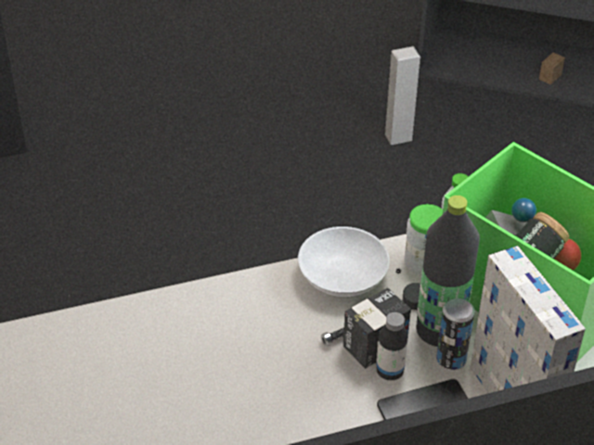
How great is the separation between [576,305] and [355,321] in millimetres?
369

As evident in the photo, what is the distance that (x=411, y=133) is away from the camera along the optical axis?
364.0cm

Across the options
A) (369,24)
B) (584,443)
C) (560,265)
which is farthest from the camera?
(369,24)

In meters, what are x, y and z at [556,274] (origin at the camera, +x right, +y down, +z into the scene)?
(0.427, 0.086, 2.026)

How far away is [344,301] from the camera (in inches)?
88.36

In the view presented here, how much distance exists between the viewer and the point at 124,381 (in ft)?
6.913

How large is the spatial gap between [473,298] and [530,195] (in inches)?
8.81

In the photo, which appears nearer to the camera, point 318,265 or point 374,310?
point 374,310

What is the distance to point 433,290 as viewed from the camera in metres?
2.079

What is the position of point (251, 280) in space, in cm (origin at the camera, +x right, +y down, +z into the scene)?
(-8.3, 10.8, 228.1)

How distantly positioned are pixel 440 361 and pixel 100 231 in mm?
1493

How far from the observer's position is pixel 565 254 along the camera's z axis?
7.109 feet

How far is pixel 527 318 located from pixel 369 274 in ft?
1.512

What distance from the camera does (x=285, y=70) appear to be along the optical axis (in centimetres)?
390.6

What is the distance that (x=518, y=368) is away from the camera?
1960 mm

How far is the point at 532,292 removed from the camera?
74.18 inches

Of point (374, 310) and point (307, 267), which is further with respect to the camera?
point (307, 267)
